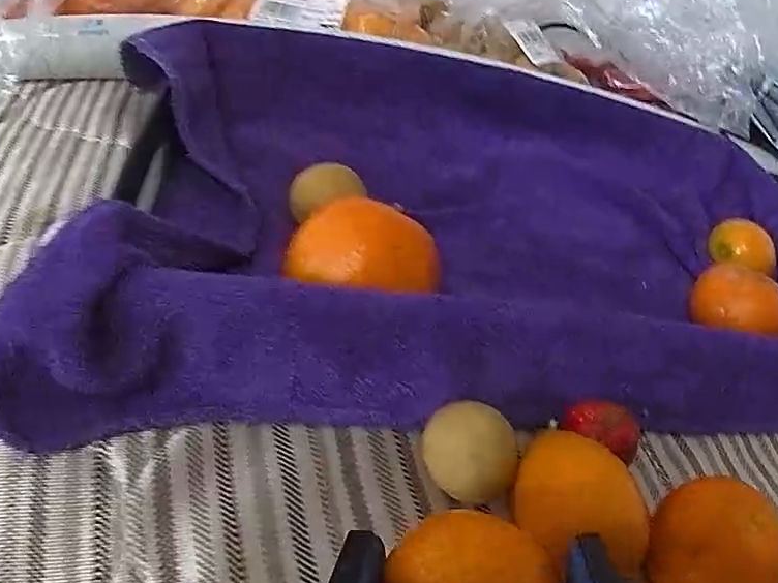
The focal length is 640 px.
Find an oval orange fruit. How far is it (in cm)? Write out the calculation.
Pixel: (576, 497)
Edges: (514, 484), (649, 511)
Apparent size = √((649 − 514)² + (511 − 484)²) = 138 px
True size ≈ 3.3 cm
Distance from the camera = focal length × true size ÷ apparent size = 640 × 3.3 ÷ 138 = 15.3 cm
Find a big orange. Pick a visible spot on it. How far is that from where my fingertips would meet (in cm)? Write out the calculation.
Where the fingertips would meet: pixel (473, 552), depth ≈ 13.1 cm
Big orange: pixel (360, 245), depth ≈ 15.5 cm
Ahead = object depth − fingertip depth = 15.5 − 13.1 = 2.4 cm
Right of the fingertips ≈ -2.8 cm
Down from the fingertips ≈ -7.0 cm
Total distance = √(ahead² + right² + down²) = √(2.4² + (-2.8)² + (-7.0)²) = 7.9 cm
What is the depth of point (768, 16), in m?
0.350
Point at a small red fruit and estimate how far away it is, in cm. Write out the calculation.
Pixel: (604, 424)
Edges: (571, 407), (639, 443)
Apparent size = √((639 − 571)² + (443 − 407)²) = 77 px
True size ≈ 2.2 cm
Distance from the camera = focal length × true size ÷ apparent size = 640 × 2.2 ÷ 77 = 18.3 cm
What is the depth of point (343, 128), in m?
0.269
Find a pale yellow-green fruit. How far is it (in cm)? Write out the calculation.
Pixel: (470, 450)
Edges: (429, 417), (509, 486)
Apparent size = √((509 − 429)² + (486 − 417)²) = 106 px
True size ≈ 2.5 cm
Distance from the camera = focal length × true size ÷ apparent size = 640 × 2.5 ÷ 106 = 15.1 cm
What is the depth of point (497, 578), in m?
0.107
